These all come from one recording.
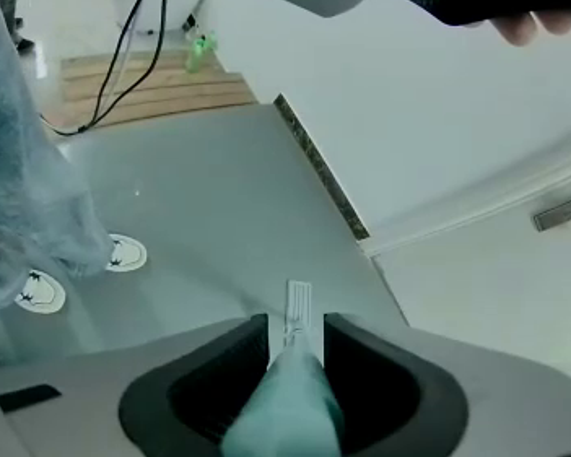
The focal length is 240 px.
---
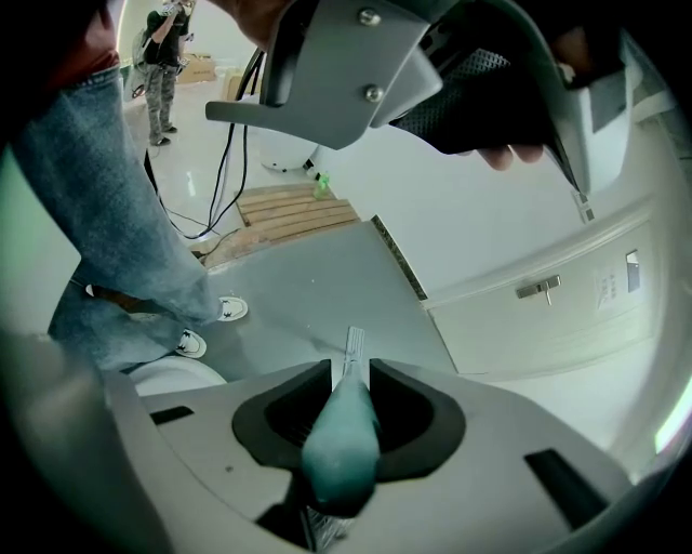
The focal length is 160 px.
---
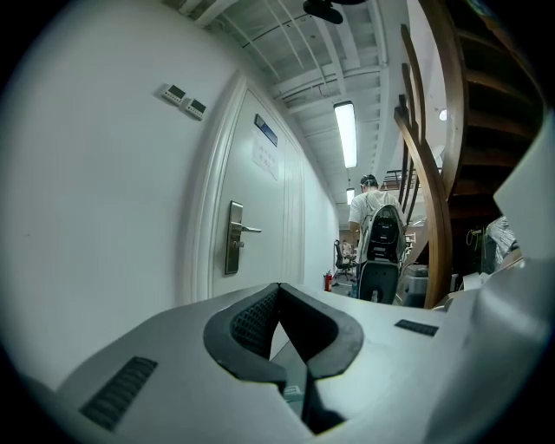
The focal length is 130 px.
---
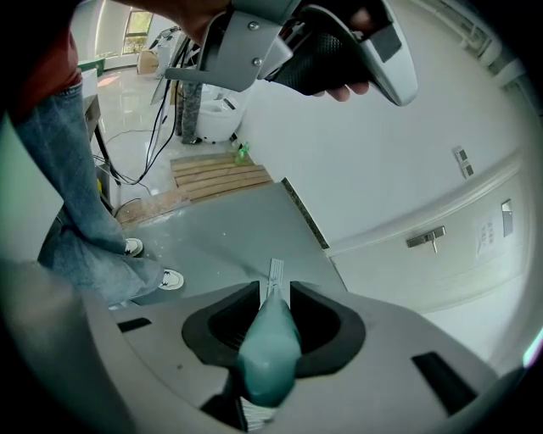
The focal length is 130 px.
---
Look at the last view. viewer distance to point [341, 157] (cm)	106.2
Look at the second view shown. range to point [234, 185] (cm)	138.4
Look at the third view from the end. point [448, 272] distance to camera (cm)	136.9
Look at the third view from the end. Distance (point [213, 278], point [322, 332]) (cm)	73.5
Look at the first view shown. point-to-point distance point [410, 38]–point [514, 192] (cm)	78.7
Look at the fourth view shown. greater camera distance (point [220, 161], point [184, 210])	point [220, 161]
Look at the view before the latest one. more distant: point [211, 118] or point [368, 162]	point [368, 162]
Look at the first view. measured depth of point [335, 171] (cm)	137.3
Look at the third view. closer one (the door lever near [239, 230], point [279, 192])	door lever near [239, 230]
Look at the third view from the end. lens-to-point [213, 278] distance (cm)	78.3
